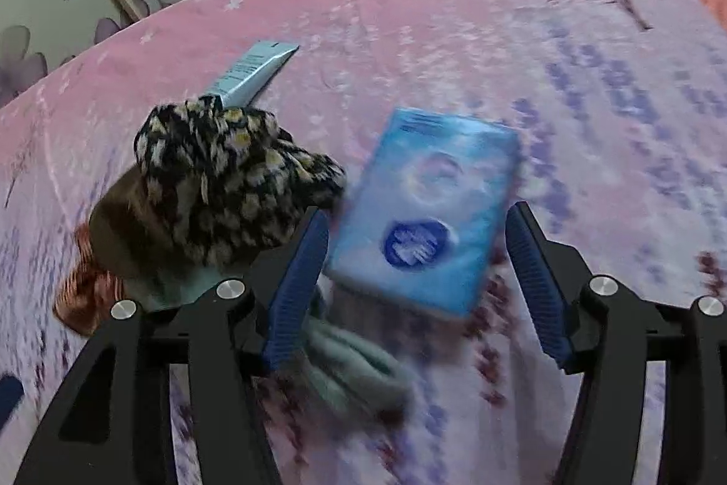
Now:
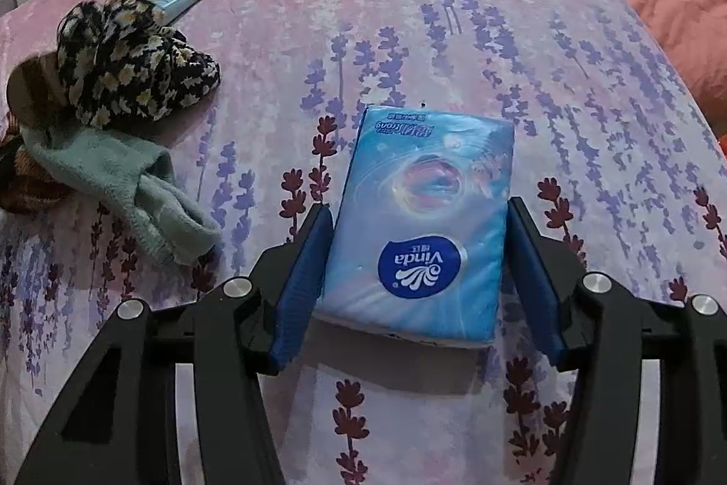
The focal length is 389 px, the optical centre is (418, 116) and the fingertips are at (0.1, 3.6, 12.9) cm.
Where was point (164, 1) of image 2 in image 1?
[237, 79]
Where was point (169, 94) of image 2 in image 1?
[295, 214]
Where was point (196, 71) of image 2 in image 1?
[325, 183]
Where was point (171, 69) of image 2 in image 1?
[292, 183]
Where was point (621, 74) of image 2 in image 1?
out of view
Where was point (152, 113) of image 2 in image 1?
[278, 238]
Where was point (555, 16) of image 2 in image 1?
[677, 64]
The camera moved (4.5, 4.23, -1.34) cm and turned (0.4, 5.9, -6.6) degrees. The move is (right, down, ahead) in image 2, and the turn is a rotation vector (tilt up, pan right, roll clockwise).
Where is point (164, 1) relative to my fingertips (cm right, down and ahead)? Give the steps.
Match in image 1: (237, 79)
Lens distortion: too large to triangulate
Depth: about 20.4 cm
Right of the camera: about -16.4 cm
Down from the camera: about -7.5 cm
From the fingertips = (right, down, depth) - fingertips = (-16.4, -7.5, 20.4) - (0.1, 3.6, 12.9) = (-16.5, -11.1, 7.5) cm
Between the fingers? no
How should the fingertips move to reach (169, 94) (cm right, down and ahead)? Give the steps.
Match in image 1: (295, 214)
Lens distortion: too large to triangulate
Depth: about 14.3 cm
Right of the camera: about -10.8 cm
Down from the camera: about -0.9 cm
From the fingertips = (right, down, depth) - fingertips = (-10.8, -0.9, 14.3) - (0.1, 3.6, 12.9) = (-10.9, -4.5, 1.4) cm
Between the fingers? no
